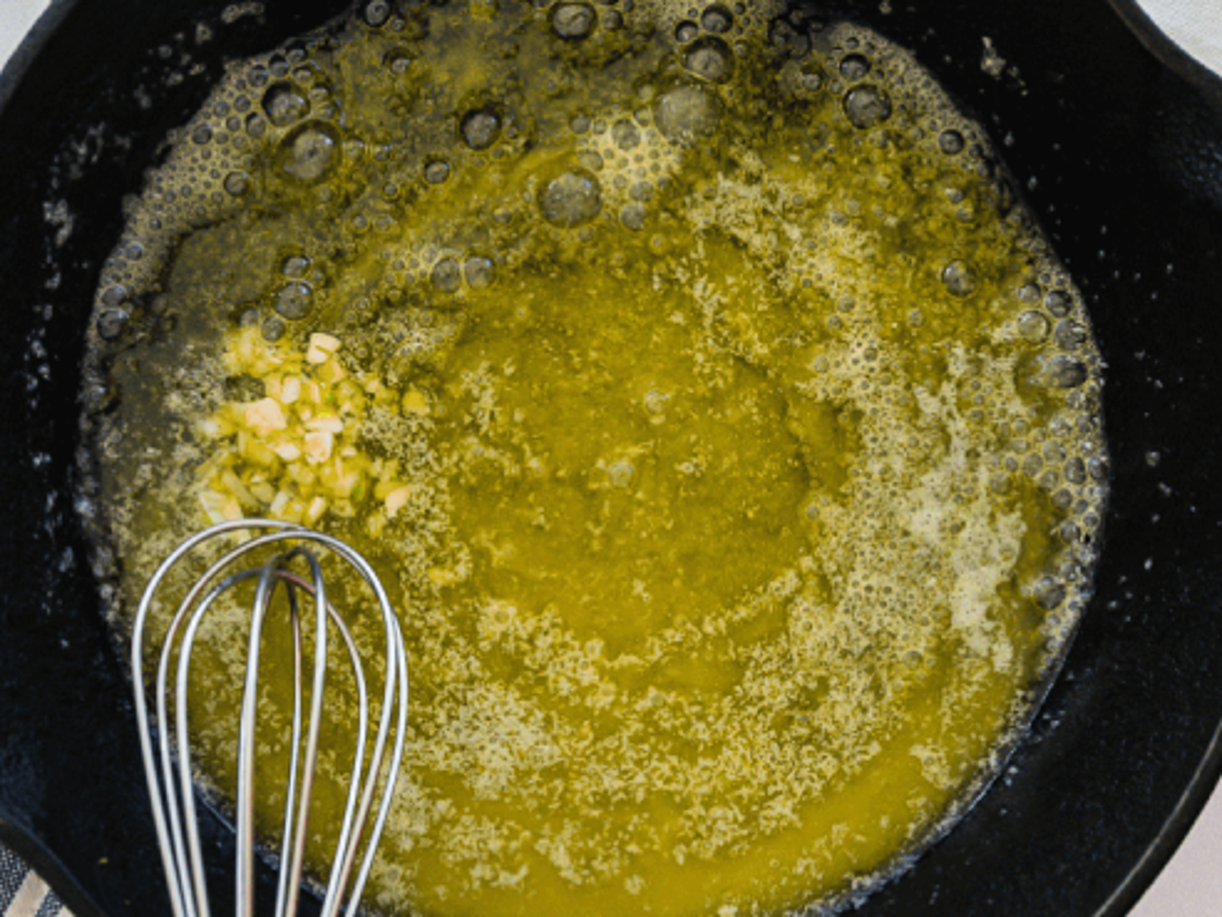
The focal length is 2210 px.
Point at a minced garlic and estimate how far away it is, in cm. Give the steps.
Location: (294, 438)
Opposite edges: (227, 341), (366, 530)
Size in the image = sqrt((366 - 227)**2 + (530 - 341)**2) = 235 px
Physical size ~ 3.7 cm
Depth = focal length * physical size / size in the image = 2210 * 3.7 / 235 = 34.8 cm
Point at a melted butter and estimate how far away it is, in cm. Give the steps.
Location: (624, 433)
Opposite edges: (286, 58), (954, 811)
Size in the image = sqrt((954 - 286)**2 + (811 - 58)**2) = 1007 px
Physical size ~ 16.2 cm
Depth = focal length * physical size / size in the image = 2210 * 16.2 / 1007 = 35.6 cm
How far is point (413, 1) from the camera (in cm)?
35.8
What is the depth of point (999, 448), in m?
0.358
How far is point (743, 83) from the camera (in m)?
0.363
